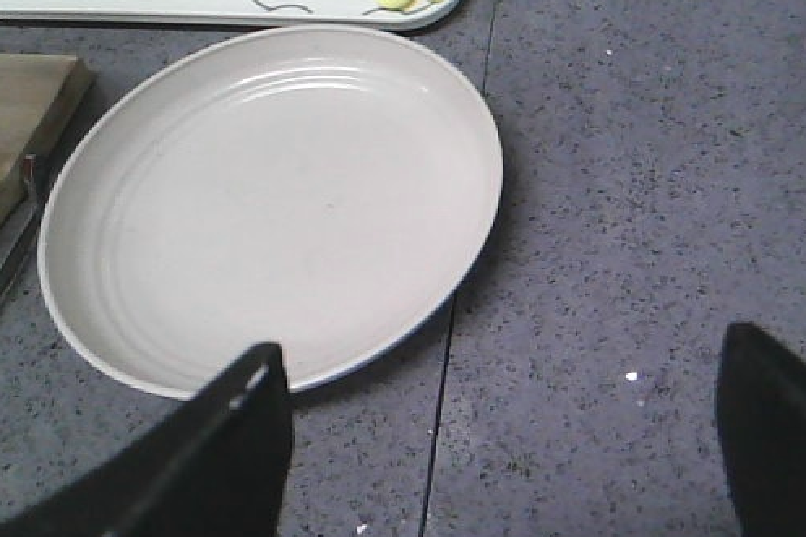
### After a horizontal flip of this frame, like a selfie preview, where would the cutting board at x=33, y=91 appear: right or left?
right

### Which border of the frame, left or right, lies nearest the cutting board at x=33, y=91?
left

